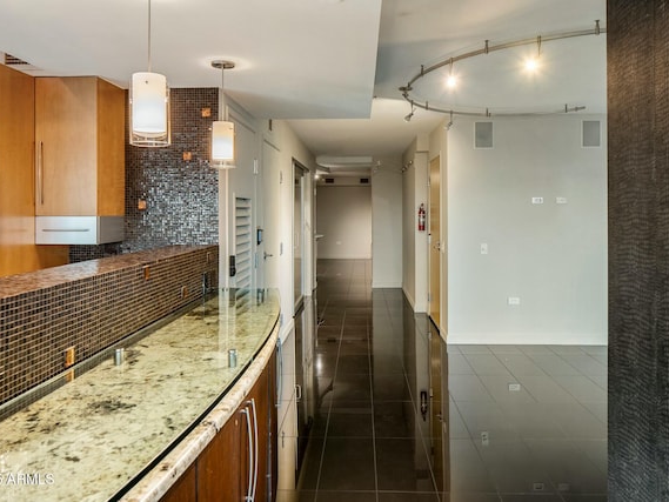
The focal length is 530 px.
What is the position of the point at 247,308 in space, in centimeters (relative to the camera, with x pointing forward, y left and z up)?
(298, 49, -33)

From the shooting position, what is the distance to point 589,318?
241 inches

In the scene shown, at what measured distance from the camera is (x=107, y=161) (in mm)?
3736

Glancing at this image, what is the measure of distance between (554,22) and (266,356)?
2612 mm

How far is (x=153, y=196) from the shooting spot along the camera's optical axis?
12.9 feet

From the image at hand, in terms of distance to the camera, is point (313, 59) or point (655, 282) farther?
point (313, 59)

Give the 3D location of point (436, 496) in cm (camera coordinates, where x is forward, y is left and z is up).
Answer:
(281, -55, -132)

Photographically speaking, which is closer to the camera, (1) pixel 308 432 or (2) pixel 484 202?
(1) pixel 308 432

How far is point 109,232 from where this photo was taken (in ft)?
12.4

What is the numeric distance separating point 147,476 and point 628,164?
177 cm

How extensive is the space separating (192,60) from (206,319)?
1574 millimetres

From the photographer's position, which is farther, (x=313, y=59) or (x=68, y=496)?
(x=313, y=59)

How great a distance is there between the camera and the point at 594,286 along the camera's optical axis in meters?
6.10

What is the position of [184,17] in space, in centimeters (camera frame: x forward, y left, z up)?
(247, 70, 109)

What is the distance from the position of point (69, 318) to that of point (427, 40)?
110 inches

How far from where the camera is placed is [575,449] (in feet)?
10.9

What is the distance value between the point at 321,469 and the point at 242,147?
2.72 m

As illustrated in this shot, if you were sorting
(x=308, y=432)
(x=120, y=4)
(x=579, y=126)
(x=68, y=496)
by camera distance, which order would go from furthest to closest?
(x=579, y=126), (x=308, y=432), (x=120, y=4), (x=68, y=496)

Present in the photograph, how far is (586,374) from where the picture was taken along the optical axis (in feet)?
16.3

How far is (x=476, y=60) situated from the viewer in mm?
3828

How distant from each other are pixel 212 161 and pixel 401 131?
463cm

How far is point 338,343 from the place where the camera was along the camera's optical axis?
6.37m

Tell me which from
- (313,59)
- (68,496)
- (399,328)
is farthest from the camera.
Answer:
(399,328)
